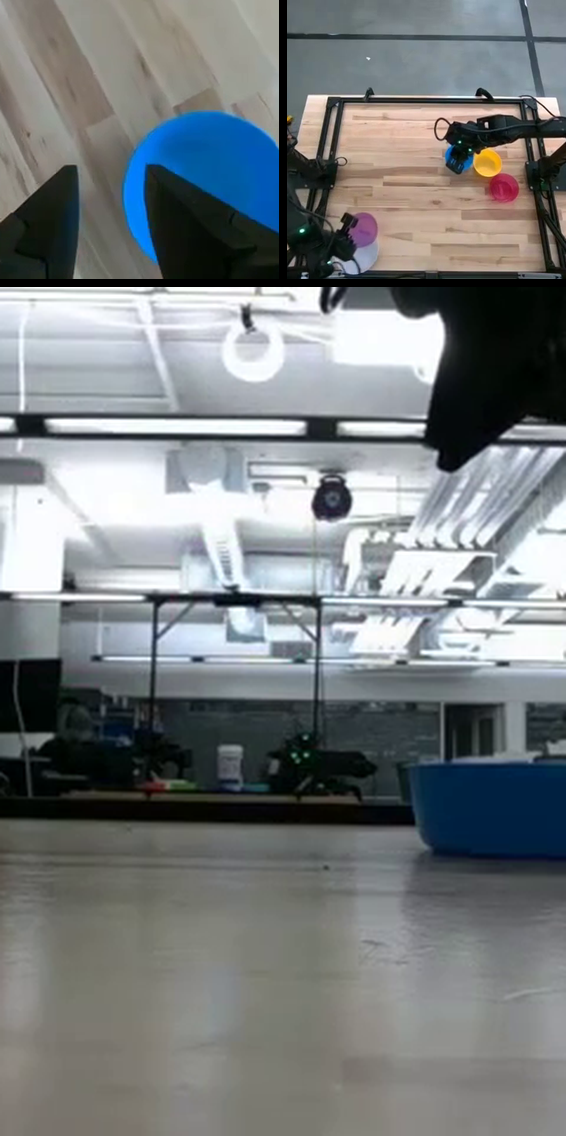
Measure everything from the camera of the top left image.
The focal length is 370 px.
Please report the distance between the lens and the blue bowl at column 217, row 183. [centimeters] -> roughly 32.4 centimeters
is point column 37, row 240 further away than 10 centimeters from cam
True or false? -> false
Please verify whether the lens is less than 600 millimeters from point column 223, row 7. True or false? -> true
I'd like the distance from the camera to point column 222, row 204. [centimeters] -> roughly 8.4 centimeters
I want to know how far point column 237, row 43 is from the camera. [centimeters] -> roughly 33.2 centimeters
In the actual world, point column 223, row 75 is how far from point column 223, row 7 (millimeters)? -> roughly 61 millimeters
